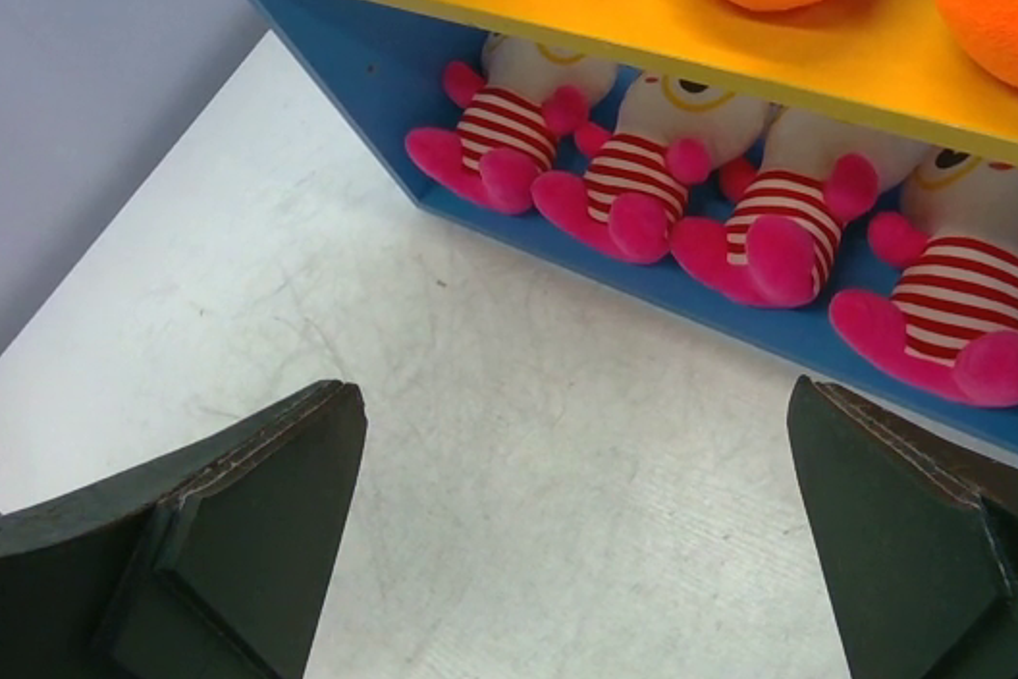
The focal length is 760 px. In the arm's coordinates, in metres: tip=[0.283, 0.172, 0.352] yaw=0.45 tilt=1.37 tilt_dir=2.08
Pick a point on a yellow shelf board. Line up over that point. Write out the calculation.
Yellow shelf board: pixel (870, 56)
Going straight down, the gripper lands at: (742, 593)
Gap right in the image ≈ 0.087 m
Gap up in the image ≈ 0.145 m
Image right, in the arm's axes = (cos(yaw), sin(yaw)) = (cos(0.45), sin(0.45)) = (0.900, 0.435)
Image up, in the arm's axes = (-sin(yaw), cos(yaw)) = (-0.435, 0.900)
Move = gap right * image right + gap up * image up = 0.087 * (0.900, 0.435) + 0.145 * (-0.435, 0.900) = (0.015, 0.168) m
Goal = tip + move = (0.283, 0.172) + (0.015, 0.168) = (0.298, 0.340) m
Distance to move = sqrt(0.015^2 + 0.168^2) = 0.169 m
Lined up before moving (within 0.02 m)? 0.169 >= 0.02, so no
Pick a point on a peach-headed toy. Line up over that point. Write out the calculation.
Peach-headed toy: pixel (826, 168)
Going straight down, the gripper lands at: (742, 593)
Gap right in the image ≈ 0.083 m
Gap up in the image ≈ 0.232 m
Image right, in the arm's axes = (cos(yaw), sin(yaw)) = (cos(0.45), sin(0.45)) = (0.900, 0.435)
Image up, in the arm's axes = (-sin(yaw), cos(yaw)) = (-0.435, 0.900)
Move = gap right * image right + gap up * image up = 0.083 * (0.900, 0.435) + 0.232 * (-0.435, 0.900) = (-0.026, 0.245) m
Goal = tip + move = (0.283, 0.172) + (-0.026, 0.245) = (0.257, 0.417) m
Distance to move = sqrt((-0.026)^2 + 0.245^2) = 0.246 m
Lined up before moving (within 0.02 m)? 0.246 >= 0.02, so no
